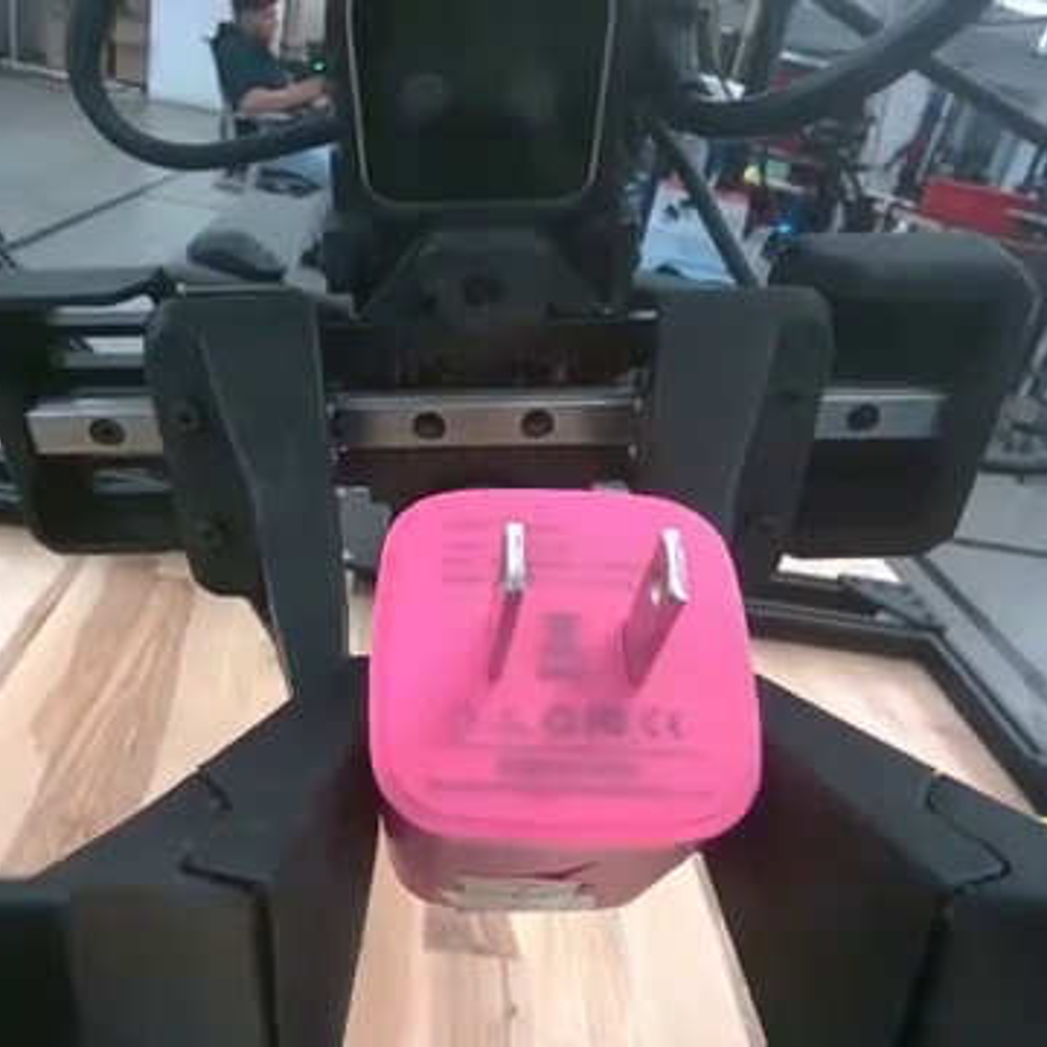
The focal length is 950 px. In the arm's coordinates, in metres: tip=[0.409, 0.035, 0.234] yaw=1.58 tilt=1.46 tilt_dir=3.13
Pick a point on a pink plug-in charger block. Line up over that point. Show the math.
Pink plug-in charger block: pixel (562, 650)
Where the gripper would land: (537, 693)
Offset right in the image ≈ -0.003 m
Offset up in the image ≈ -0.017 m (measured in the arm's xy plane; from this camera angle, the point appears above the landing spot)
Image right, in the arm's axes = (cos(yaw), sin(yaw)) = (cos(1.58), sin(1.58)) = (-0.009, 1.000)
Image up, in the arm's axes = (-sin(yaw), cos(yaw)) = (-1.000, -0.009)
Move = offset right × image right + offset up × image up = -0.003 × (-0.009, 1.000) + (-0.017) × (-1.000, -0.009) = (0.017, -0.003) m
Target = tip + move = (0.409, 0.035) + (0.017, -0.003) = (0.426, 0.032) m
Distance to move = √(0.017² + (-0.003)²) = 0.017 m
Lined up already (within 0.02 m)? 0.017 < 0.02, so yes
